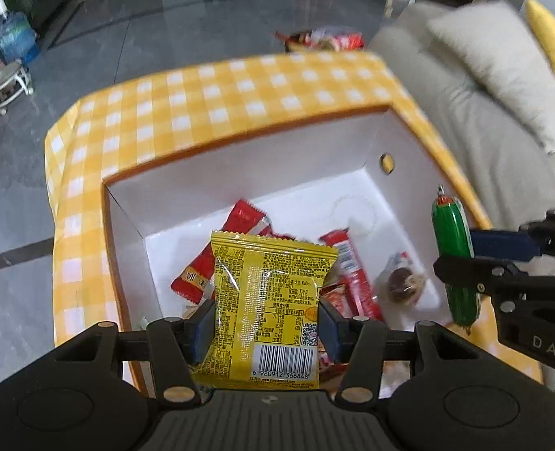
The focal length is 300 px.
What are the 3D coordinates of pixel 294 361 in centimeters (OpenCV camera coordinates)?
(0.8, 6.6, 13.7)

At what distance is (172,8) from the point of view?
153.0 cm

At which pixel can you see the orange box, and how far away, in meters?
(226,158), 0.268 meters

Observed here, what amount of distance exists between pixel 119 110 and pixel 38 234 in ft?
2.065

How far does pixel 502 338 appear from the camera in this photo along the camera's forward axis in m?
0.093

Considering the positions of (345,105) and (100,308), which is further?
(345,105)

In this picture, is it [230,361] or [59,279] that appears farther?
[59,279]

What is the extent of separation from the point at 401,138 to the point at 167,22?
1753 mm

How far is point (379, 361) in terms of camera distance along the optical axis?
0.074m

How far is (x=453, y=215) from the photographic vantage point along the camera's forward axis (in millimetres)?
157

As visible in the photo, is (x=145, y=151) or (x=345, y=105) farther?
(x=345, y=105)

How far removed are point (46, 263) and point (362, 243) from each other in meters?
0.869

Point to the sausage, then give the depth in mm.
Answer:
(453,230), 157 mm

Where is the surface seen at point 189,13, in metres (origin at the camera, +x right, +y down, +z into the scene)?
(-0.526, -1.306, 1.472)

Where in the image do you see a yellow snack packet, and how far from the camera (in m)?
[267, 295], 0.144 m

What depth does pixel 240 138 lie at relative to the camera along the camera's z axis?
25.4 cm

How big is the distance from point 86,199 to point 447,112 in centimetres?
69.9

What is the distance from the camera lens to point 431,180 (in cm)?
27.0

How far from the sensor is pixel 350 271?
0.298 meters

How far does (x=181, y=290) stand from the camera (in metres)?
0.287
